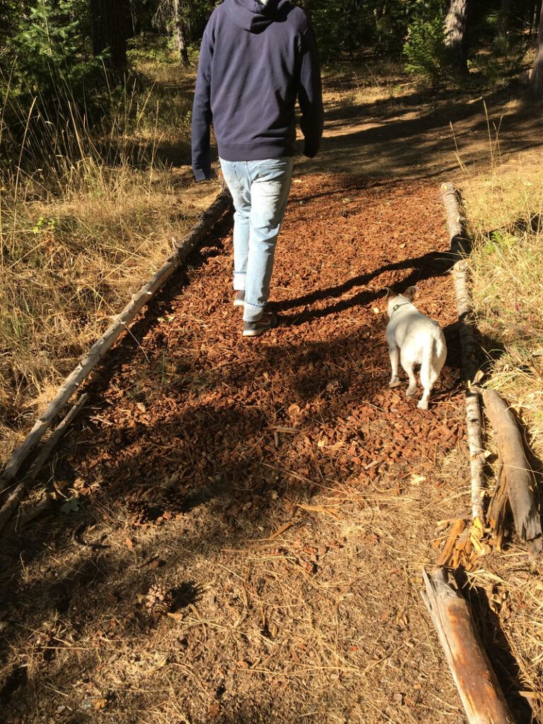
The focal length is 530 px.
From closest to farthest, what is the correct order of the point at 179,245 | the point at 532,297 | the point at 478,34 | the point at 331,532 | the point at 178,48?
the point at 331,532, the point at 532,297, the point at 179,245, the point at 478,34, the point at 178,48

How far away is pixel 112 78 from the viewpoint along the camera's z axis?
32.3 ft

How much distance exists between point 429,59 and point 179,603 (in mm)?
14581

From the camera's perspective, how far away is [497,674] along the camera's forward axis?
7.18 ft

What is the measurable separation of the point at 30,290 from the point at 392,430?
3.31 m

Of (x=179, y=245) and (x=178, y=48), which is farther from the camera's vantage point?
(x=178, y=48)

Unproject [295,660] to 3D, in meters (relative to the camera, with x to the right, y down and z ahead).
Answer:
(0.10, 1.28, 2.29)

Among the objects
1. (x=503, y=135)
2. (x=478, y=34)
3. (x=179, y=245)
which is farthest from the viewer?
(x=478, y=34)

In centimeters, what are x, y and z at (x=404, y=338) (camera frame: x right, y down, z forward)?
(82, -15, 330)

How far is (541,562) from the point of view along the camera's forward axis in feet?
8.46

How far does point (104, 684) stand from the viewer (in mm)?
2203

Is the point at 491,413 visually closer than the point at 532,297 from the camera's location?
Yes

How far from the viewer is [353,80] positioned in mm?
16156

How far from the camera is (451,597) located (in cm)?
236

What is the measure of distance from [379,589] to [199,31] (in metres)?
30.6

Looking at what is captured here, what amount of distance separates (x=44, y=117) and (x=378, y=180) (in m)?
4.71

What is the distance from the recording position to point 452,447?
3.28 meters

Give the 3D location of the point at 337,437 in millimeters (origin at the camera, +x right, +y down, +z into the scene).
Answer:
(422, 481, 3418)

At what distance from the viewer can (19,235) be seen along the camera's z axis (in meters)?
5.25

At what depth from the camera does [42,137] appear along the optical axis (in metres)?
7.21

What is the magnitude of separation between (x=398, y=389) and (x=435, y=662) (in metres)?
1.85

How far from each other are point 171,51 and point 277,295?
23.5 meters

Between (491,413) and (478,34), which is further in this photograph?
(478,34)
